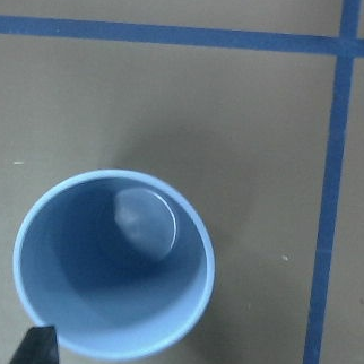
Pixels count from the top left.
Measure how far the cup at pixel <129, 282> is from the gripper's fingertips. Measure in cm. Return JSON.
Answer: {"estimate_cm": 13.8}
